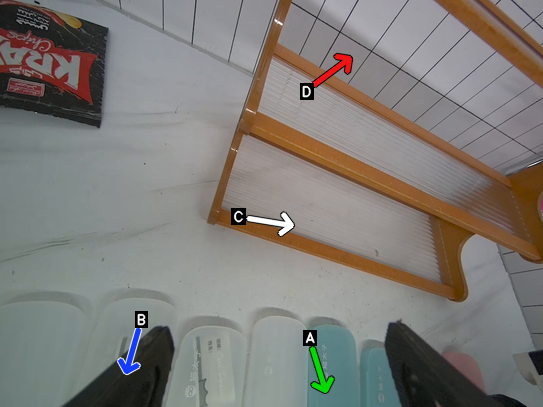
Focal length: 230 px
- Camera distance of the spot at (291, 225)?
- ~37.0 cm.
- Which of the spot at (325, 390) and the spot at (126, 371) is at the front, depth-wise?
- The spot at (126, 371).
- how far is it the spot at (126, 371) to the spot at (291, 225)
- ~31.0 cm.
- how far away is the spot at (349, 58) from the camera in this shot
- ~48.8 cm.
